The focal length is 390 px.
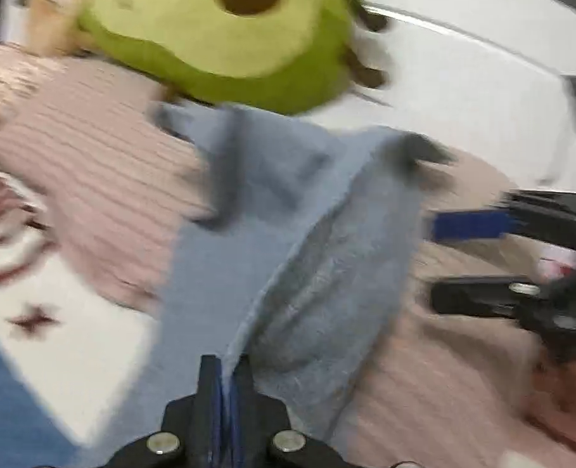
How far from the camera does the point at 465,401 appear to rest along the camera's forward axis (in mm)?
186

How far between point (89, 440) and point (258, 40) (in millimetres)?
419

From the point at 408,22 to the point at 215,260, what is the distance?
0.46 metres

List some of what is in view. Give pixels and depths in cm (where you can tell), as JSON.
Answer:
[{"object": "white headboard", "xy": [448, 28], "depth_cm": 45.8}, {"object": "grey-blue pants", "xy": [321, 250]}]

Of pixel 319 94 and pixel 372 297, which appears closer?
pixel 372 297

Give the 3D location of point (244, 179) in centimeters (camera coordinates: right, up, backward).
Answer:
(-2.8, 3.5, -24.8)

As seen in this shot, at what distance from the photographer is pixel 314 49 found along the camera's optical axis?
42.6 cm

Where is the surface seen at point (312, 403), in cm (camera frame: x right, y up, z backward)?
(1.3, -7.6, -16.4)

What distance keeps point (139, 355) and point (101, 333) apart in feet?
0.12

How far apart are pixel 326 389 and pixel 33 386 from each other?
0.18 metres

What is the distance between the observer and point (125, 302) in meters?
0.26

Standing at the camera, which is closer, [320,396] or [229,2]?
[320,396]

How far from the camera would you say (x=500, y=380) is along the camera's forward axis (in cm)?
19.2

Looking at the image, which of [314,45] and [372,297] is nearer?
[372,297]

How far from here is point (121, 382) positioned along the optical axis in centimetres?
21.4

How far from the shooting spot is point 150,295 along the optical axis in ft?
0.86

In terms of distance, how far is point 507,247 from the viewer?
0.26 metres

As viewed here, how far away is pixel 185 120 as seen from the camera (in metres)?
0.23
